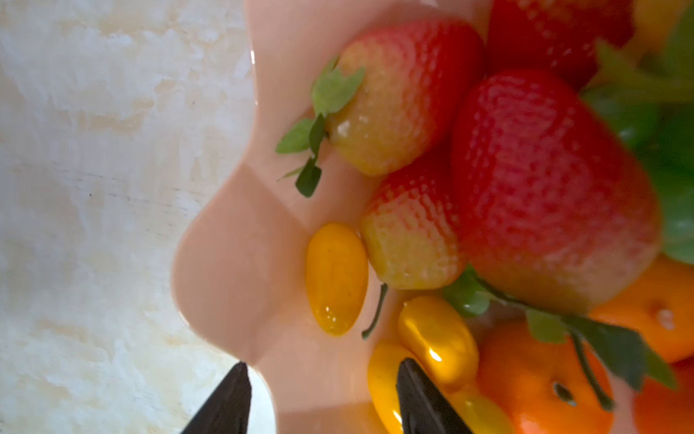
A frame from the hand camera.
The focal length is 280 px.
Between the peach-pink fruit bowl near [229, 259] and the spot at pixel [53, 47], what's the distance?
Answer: About 19.1 cm apart.
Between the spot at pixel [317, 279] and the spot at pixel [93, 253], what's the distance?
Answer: About 17.4 cm apart.
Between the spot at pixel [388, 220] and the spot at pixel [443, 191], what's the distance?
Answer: About 2.0 cm apart.
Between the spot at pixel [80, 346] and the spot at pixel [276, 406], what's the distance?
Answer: About 18.8 cm apart.
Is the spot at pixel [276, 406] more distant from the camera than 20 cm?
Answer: no
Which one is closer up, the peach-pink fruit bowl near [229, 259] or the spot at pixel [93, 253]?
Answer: The peach-pink fruit bowl near [229, 259] sits closer.
